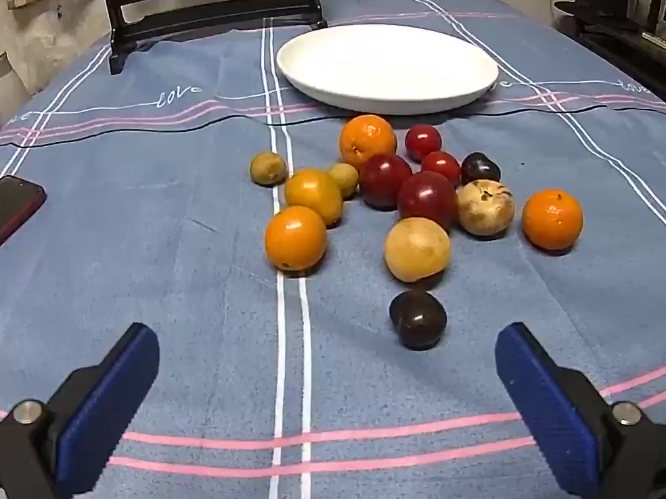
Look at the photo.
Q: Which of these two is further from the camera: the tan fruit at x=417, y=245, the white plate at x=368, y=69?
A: The white plate.
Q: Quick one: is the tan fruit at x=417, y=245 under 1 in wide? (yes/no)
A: No.
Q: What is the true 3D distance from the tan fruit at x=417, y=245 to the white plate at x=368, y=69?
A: 0.32 m.
